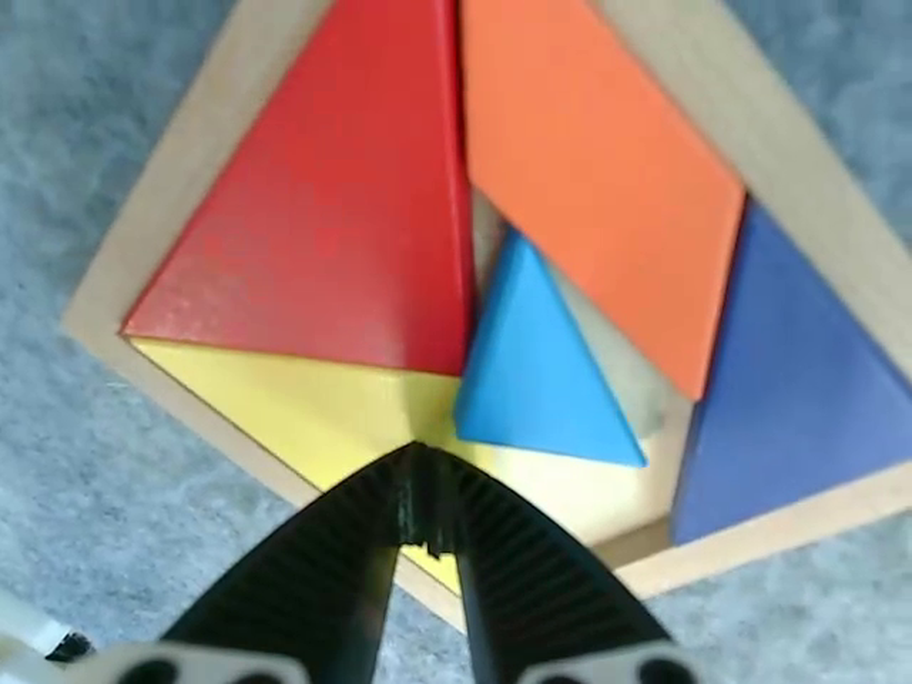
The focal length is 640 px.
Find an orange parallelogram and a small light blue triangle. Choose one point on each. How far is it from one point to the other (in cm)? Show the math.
Orange parallelogram: at (599, 185), depth ≈ 8.5 cm
Small light blue triangle: at (536, 364), depth ≈ 10.3 cm
Gap in the image plane ≈ 2.5 cm
Depth gap = 10.3 - 8.5 = 1.8 cm
Total distance = √(gap in the image plane² + depth gap²) = √(2.5² + 1.8²) = 3.1 cm
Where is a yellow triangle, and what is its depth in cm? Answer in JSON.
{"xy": [322, 426], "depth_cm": 12.4}
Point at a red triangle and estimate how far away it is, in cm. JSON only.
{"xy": [342, 227], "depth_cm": 9.7}
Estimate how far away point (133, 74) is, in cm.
10.2
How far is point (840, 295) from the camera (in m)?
0.09
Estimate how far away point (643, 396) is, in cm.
11.0
